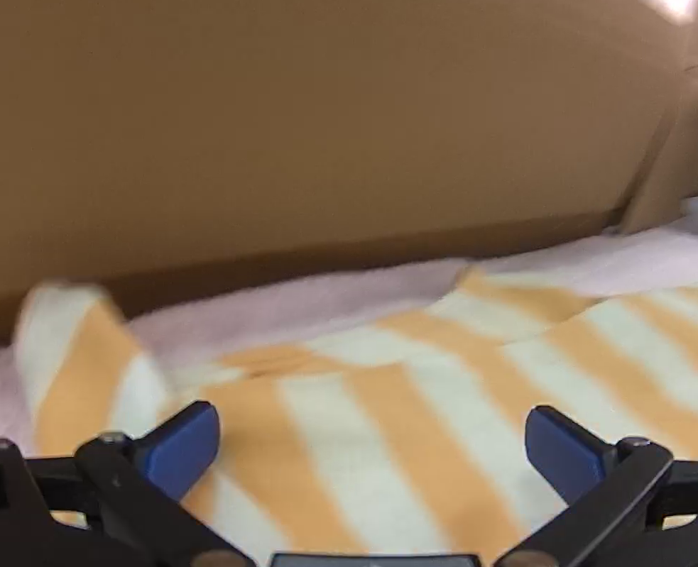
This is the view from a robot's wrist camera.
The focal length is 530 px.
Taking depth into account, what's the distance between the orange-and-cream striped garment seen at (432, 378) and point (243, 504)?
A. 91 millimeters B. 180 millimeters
A
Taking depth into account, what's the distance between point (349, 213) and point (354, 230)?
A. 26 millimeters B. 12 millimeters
B
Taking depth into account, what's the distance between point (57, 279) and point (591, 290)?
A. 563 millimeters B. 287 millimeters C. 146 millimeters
B
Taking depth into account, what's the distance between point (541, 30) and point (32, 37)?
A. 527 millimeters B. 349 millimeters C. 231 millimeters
C
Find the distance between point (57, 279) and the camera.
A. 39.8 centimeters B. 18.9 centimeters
B
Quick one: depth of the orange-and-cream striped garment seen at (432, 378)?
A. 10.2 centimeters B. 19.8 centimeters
B
